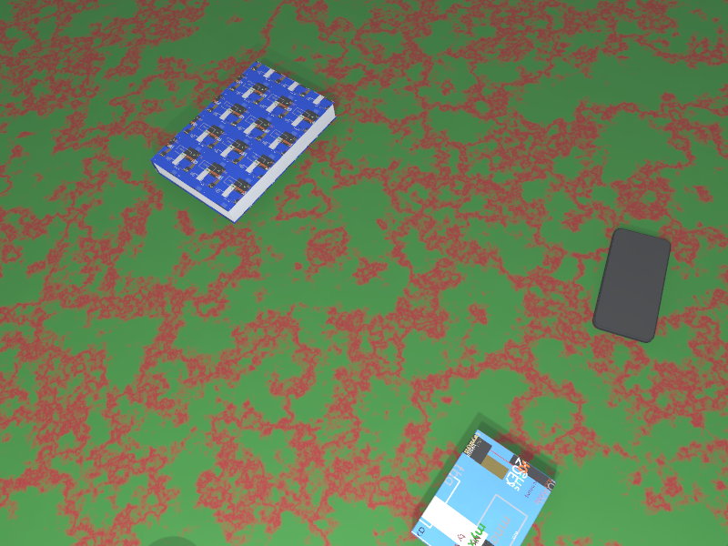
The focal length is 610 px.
| Distance (the book seen at column 244, row 140, the phone seen at column 632, row 286) (centimeters) | 56 |
| nearest to cam (the box seen at column 485, row 499|point column 200, row 202) | box seen at column 485, row 499 |
| the book seen at column 244, row 140 vs the phone seen at column 632, row 286 closest | phone |
| point column 489, row 523 depth (from camera) (centimeters) | 63 |
| viewer distance to point column 359, row 167 (centimeters) | 88 |
| farther of point column 503, row 540 and point column 274, row 13 | point column 274, row 13 |
| lens-to-point column 482, row 447 distance (centimeters) | 67 |
| depth at point column 427, row 544 (centimeters) | 64 |
